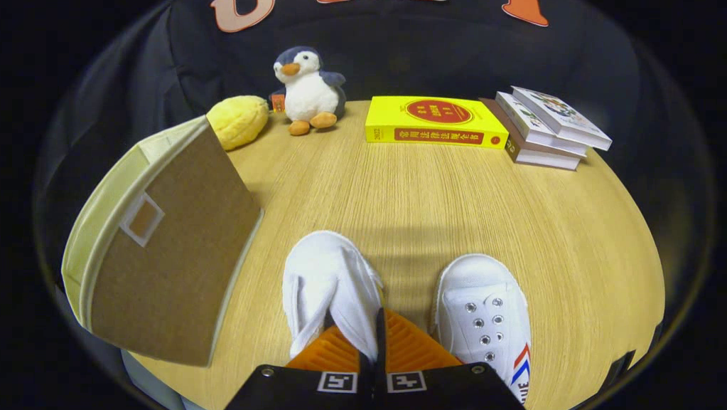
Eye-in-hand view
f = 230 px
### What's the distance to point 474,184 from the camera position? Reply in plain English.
About 30.7 cm from the camera.

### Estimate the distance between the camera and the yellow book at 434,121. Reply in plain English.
Depth: 37.8 cm.

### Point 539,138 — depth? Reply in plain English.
Around 30.5 cm.

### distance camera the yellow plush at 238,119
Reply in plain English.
It's roughly 41.2 cm from the lens.

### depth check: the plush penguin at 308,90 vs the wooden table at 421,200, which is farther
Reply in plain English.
I think the plush penguin.

